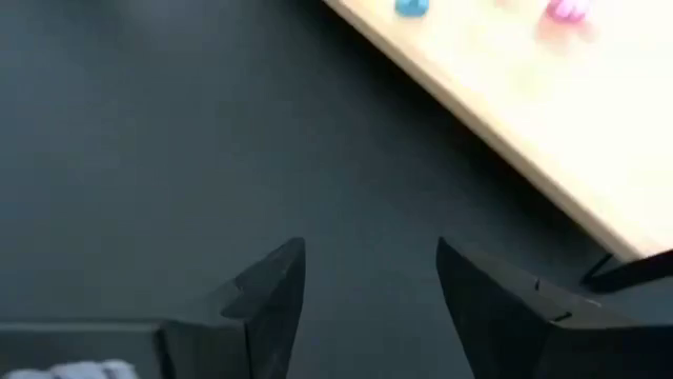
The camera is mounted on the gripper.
[request] Could you work out the distance between the surface at (219,103) and the surface at (522,187) in inches?
[reply] Roughly 9.0 inches in a straight line.
[request] Given the surface at (597,145) and the surface at (22,193), return the one closer to the camera.
[reply] I'd say the surface at (597,145).
[request] How much distance separates the camera from the surface at (219,103) in inches?
[reply] The camera is 10.5 inches from the surface at (219,103).
[request] Is the surface at (569,236) farther from the camera than the surface at (646,252), or is it the other way around?
[reply] The surface at (569,236) lies farther out.
[request] Determine whether the surface at (608,154) is located at a distance greater than 4 inches from the camera. Reply YES or NO.
[reply] YES
[request] From this vantage point, how far off is the surface at (522,187) in inches?
[reply] The depth is 8.7 inches.
